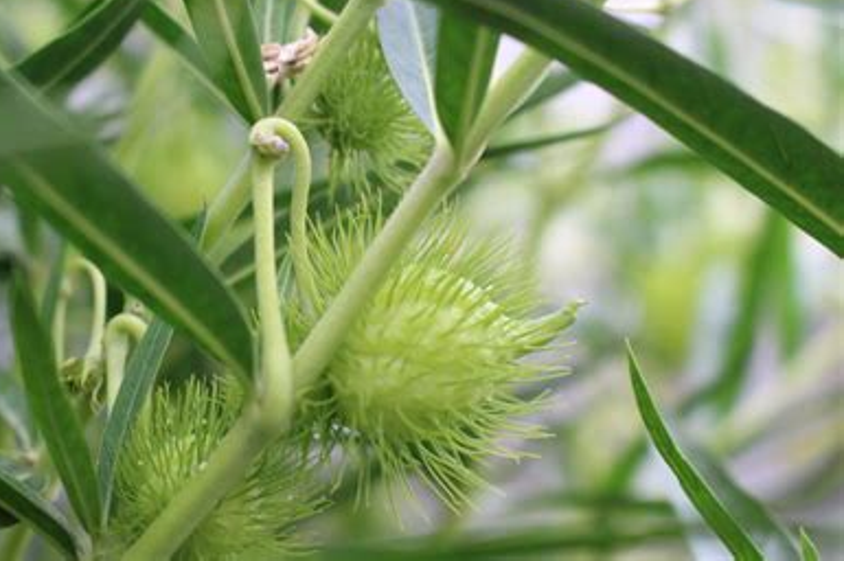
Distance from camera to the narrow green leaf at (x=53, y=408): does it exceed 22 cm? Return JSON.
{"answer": true}
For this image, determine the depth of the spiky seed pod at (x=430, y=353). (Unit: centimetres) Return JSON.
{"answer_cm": 37.5}
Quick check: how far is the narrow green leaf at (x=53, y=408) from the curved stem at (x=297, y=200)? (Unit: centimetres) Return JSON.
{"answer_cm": 5.3}
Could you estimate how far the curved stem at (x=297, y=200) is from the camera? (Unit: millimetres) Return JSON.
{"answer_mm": 367}
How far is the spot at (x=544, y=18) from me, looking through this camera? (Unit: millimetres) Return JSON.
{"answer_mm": 334}
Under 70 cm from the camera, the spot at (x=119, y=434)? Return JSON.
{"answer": true}
